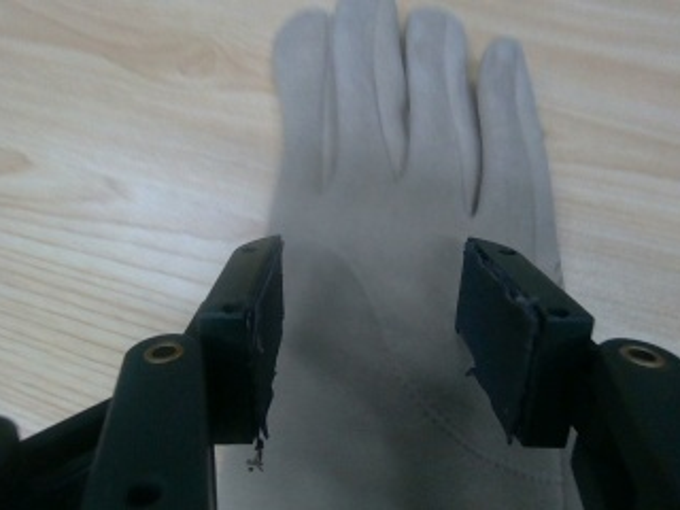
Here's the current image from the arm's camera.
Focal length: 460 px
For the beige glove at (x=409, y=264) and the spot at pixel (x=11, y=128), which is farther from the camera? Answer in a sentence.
Of the beige glove at (x=409, y=264) and the spot at pixel (x=11, y=128), the camera is farther from the spot at pixel (x=11, y=128).

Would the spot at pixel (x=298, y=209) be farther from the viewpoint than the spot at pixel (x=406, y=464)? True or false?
true

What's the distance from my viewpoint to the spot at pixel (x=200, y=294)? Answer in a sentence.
The image puts the spot at pixel (x=200, y=294) at a depth of 13.4 cm.

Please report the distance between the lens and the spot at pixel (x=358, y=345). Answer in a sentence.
The z-distance from the camera to the spot at pixel (x=358, y=345) is 10.8 cm.

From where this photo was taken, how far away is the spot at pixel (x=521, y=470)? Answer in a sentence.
From the viewpoint of this photo, the spot at pixel (x=521, y=470) is 9.3 cm away.

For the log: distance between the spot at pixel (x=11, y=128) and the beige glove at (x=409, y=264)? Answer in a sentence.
Measured in 3D, the distance from the spot at pixel (x=11, y=128) to the beige glove at (x=409, y=264) is 14.7 cm.

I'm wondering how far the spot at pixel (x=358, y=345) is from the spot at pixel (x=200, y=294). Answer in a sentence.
The distance from the spot at pixel (x=200, y=294) to the spot at pixel (x=358, y=345) is 5.3 cm.

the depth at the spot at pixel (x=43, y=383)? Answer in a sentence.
The distance between the lens and the spot at pixel (x=43, y=383) is 12.4 cm.

